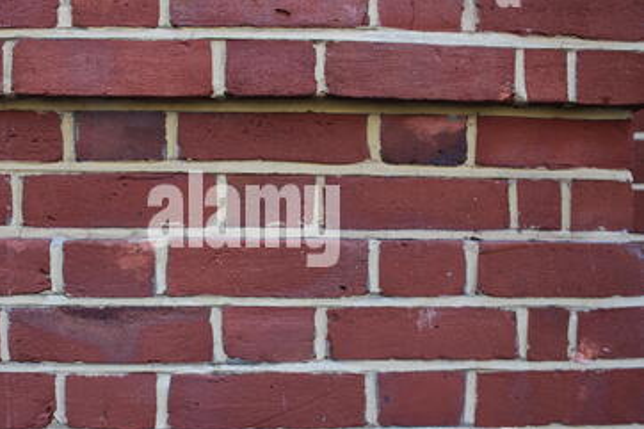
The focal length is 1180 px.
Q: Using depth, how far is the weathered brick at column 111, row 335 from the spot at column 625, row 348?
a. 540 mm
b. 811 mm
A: a
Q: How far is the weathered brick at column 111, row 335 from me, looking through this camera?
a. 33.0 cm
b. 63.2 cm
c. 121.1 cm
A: c
